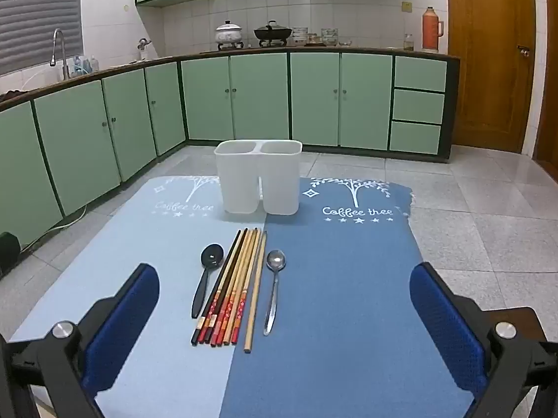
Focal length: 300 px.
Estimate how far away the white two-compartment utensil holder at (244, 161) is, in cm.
53.9
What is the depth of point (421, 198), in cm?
161.5
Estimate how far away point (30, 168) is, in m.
1.14
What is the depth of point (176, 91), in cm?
232.5
